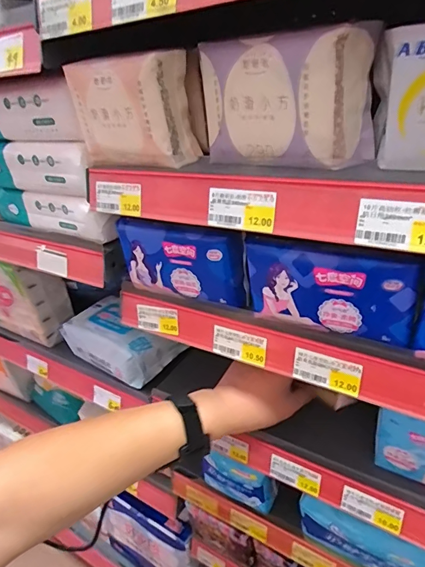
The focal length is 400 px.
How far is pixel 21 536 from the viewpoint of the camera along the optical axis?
1.036 feet

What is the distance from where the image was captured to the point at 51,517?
1.084ft

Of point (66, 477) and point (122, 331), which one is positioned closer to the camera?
point (66, 477)

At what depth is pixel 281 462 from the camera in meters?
0.475

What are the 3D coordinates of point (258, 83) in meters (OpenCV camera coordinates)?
(0.033, -0.144, 0.289)

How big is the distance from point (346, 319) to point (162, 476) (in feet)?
1.771

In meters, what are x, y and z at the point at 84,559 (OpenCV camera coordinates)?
(-0.321, 0.696, 1.010)

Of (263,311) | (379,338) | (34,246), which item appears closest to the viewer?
(379,338)

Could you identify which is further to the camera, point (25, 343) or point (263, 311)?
point (25, 343)

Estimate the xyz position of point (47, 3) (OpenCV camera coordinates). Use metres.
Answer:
(-0.134, -0.229, 0.327)

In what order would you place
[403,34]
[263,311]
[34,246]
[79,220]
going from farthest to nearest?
[34,246] > [79,220] > [263,311] > [403,34]

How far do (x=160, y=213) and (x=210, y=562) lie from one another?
0.689 metres

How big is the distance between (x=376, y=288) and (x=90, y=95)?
296 millimetres

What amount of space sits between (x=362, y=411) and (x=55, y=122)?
18.32 inches

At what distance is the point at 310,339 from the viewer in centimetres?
36.8

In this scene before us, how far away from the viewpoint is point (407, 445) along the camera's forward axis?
385mm

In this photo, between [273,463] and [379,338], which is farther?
[273,463]

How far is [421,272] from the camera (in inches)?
11.38

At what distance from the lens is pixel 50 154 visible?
0.431 metres

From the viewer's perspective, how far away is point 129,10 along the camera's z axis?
0.937 feet

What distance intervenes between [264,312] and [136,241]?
15.5 centimetres

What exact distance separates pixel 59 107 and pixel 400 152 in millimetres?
318

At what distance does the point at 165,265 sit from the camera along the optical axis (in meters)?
0.422
